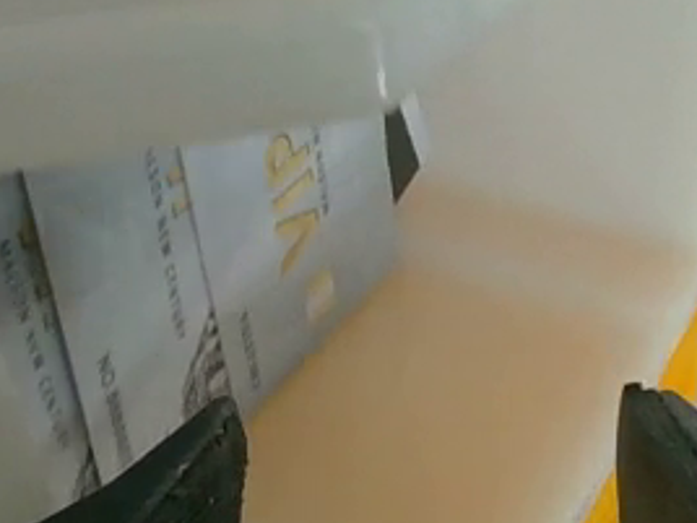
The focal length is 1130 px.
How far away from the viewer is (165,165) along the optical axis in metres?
0.172

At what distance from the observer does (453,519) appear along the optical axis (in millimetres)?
188

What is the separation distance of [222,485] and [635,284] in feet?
0.442

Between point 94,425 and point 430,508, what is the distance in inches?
2.26

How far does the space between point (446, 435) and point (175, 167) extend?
70mm

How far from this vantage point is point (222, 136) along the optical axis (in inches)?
3.67

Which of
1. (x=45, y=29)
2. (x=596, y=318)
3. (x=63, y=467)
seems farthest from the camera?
(x=596, y=318)

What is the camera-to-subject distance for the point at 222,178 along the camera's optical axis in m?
0.183

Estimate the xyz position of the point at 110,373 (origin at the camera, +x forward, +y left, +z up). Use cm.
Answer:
(17.3, 3.5, -1.7)

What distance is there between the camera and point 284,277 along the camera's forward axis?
204mm

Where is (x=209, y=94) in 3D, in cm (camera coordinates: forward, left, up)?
(9.1, 1.1, 1.3)

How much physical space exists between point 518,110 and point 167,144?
155 mm

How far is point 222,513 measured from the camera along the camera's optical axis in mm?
124

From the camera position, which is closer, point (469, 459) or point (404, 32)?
point (404, 32)

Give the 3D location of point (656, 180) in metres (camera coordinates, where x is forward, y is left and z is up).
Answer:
(0.234, -0.065, 0.017)

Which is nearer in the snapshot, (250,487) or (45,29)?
(45,29)

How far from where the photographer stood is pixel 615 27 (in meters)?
0.215

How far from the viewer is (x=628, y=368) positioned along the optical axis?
8.57 inches

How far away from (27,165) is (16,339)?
70 millimetres

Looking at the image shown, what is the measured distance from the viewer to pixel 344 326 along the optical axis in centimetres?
22.7

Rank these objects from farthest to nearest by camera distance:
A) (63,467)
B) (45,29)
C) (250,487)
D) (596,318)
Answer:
(596,318)
(250,487)
(63,467)
(45,29)

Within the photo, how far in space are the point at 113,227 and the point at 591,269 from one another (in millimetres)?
112

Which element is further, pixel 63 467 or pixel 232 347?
pixel 232 347
